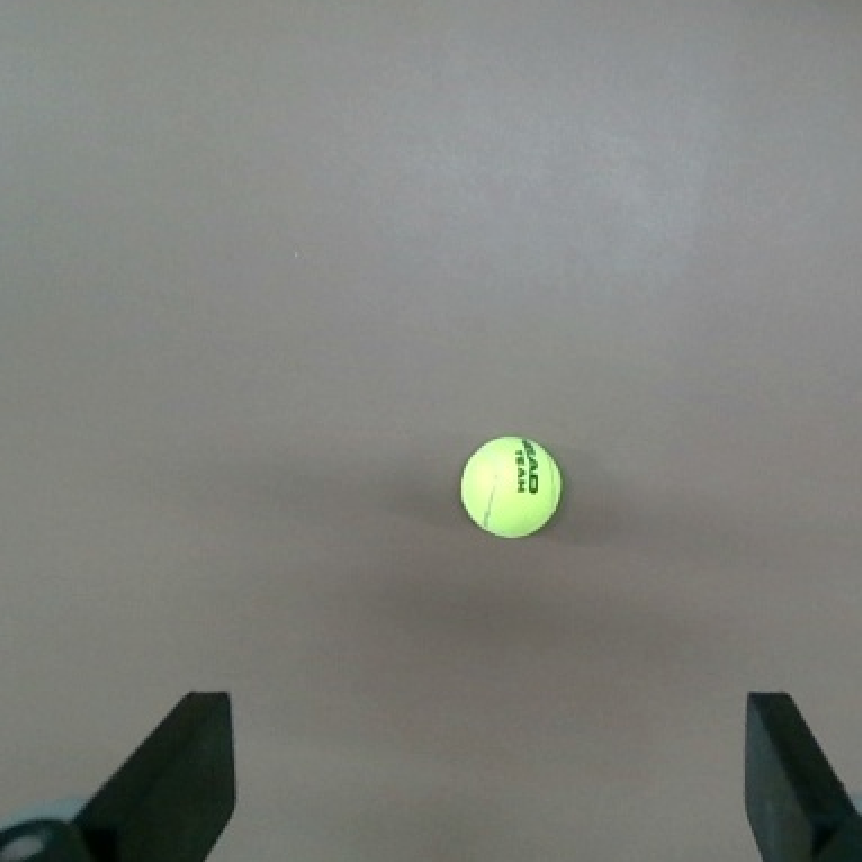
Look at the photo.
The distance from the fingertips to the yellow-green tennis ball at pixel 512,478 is 39 centimetres.
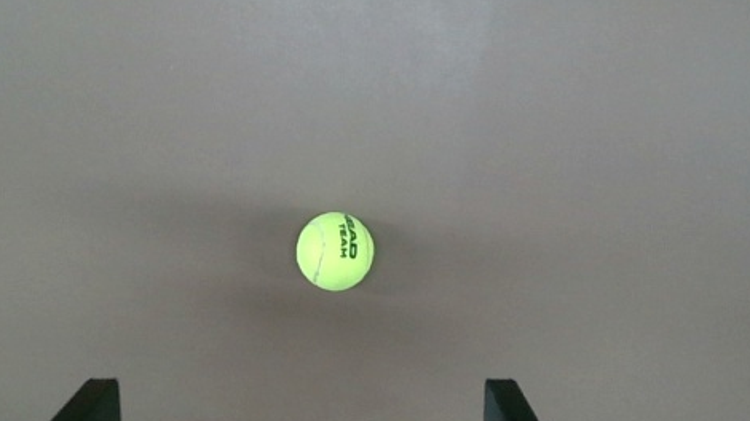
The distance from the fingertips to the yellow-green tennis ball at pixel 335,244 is 34 centimetres.
